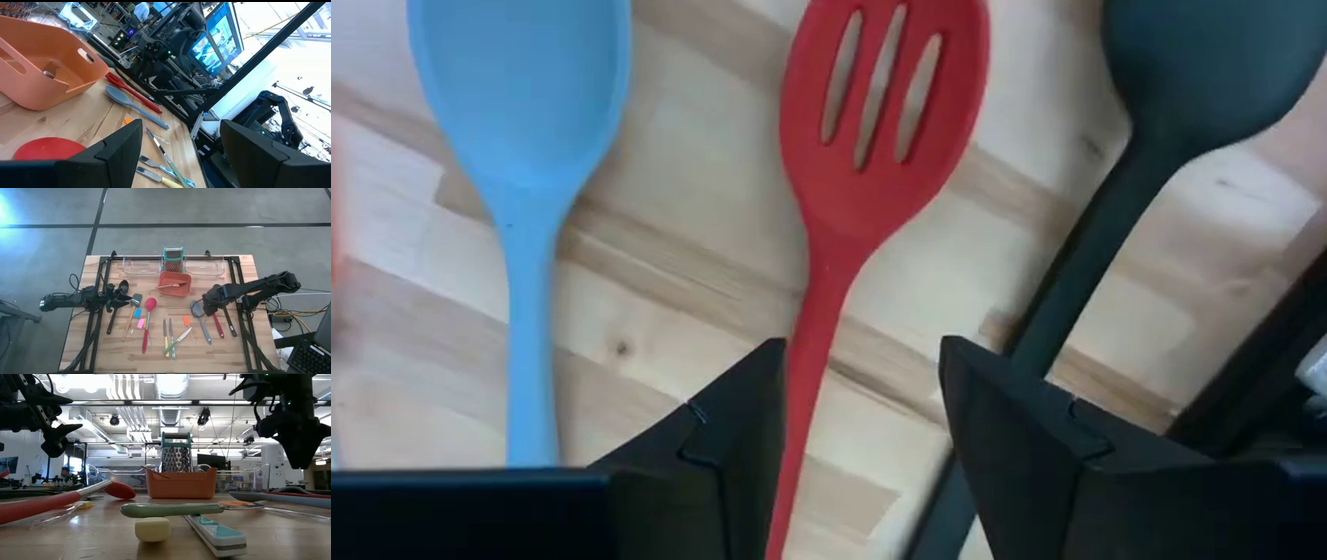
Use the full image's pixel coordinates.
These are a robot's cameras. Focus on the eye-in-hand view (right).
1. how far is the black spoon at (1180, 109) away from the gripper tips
119 millimetres
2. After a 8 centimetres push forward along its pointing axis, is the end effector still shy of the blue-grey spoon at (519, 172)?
no
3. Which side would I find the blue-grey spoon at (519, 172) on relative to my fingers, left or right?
left
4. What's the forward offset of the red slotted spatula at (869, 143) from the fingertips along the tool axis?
72 millimetres
